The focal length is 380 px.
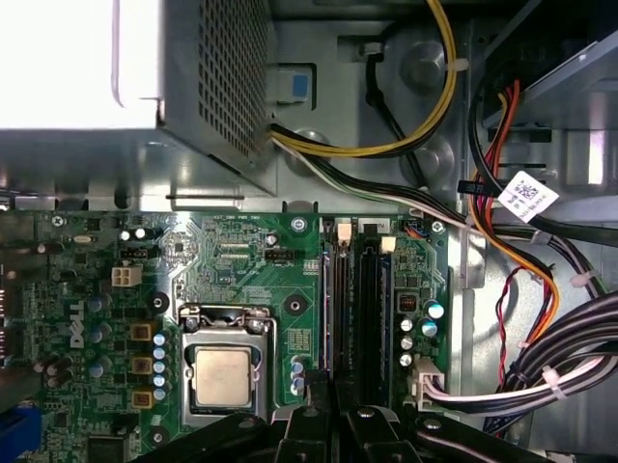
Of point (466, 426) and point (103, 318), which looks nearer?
point (466, 426)

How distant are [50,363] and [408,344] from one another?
0.191 meters

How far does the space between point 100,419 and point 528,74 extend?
0.876ft

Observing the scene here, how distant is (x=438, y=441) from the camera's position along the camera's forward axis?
0.316 feet

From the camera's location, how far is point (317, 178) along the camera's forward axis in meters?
0.211

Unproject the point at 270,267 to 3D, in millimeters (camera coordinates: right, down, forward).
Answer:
(-19, 17, 204)

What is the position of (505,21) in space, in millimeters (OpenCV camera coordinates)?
(103, -111, 197)

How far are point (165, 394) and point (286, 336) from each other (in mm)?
73

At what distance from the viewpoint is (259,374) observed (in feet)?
0.659

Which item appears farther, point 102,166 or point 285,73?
point 285,73

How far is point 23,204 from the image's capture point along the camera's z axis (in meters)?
0.213

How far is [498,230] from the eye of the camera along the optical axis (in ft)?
0.591

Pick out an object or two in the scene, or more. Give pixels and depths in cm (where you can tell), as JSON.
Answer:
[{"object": "processor socket", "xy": [225, 371], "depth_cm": 20.1}, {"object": "green motherboard", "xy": [241, 261], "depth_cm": 20.5}, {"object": "thin pale strip", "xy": [325, 311]}]

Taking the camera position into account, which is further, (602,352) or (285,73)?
(285,73)

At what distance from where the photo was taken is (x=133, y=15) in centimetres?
6.2

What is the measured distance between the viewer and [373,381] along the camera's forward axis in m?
0.194

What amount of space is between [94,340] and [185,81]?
7.19 inches

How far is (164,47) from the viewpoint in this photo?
63mm
